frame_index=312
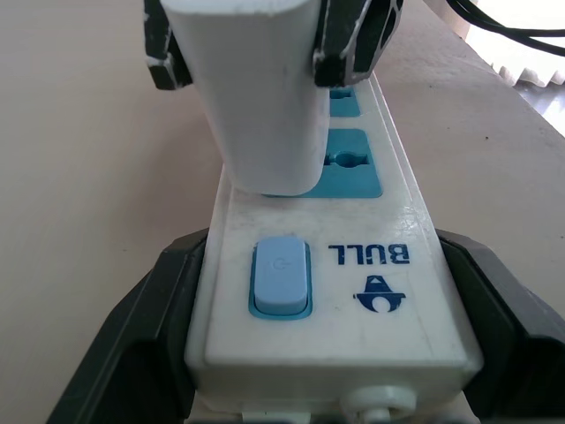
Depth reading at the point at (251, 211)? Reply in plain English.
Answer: Along the camera's viewing axis, the point at (251, 211) is 3.6 inches out.
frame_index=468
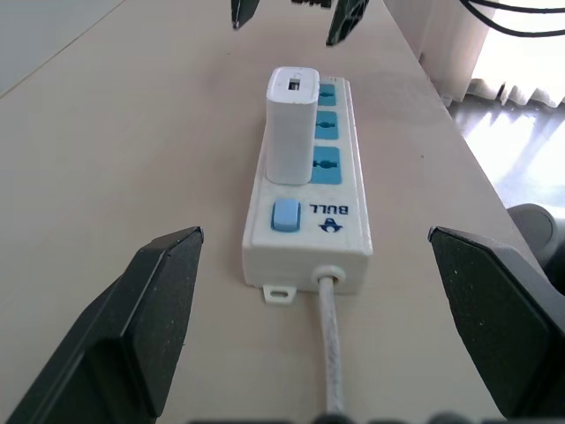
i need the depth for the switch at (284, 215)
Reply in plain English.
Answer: In this image, the depth of the switch at (284, 215) is roughly 6.3 inches.
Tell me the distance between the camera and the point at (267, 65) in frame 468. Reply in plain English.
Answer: By my estimate, the point at (267, 65) in frame 468 is 13.8 inches from the camera.
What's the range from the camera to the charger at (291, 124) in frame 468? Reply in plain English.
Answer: The charger at (291, 124) in frame 468 is at a depth of 6.1 inches.
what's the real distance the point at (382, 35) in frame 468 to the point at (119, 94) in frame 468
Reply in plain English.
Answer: The estimated distance from the point at (119, 94) in frame 468 to the point at (382, 35) in frame 468 is 12.4 inches.
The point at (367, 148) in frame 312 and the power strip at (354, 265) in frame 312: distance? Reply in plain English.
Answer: The real-world distance between the point at (367, 148) in frame 312 and the power strip at (354, 265) in frame 312 is approximately 1.8 inches.
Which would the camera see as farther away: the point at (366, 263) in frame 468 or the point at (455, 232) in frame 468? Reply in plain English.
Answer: Between the point at (366, 263) in frame 468 and the point at (455, 232) in frame 468, the object deeper in the scene is the point at (366, 263) in frame 468.
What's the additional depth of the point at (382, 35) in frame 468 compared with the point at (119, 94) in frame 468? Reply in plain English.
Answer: Seen from the camera, the point at (382, 35) in frame 468 lies further off than the point at (119, 94) in frame 468 by about 4.7 inches.
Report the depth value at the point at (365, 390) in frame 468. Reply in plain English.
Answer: The camera sees the point at (365, 390) in frame 468 at a depth of 5.8 inches.
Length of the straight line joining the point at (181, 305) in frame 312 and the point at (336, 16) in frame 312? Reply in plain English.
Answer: The distance of the point at (181, 305) in frame 312 from the point at (336, 16) in frame 312 is about 2.3 inches.
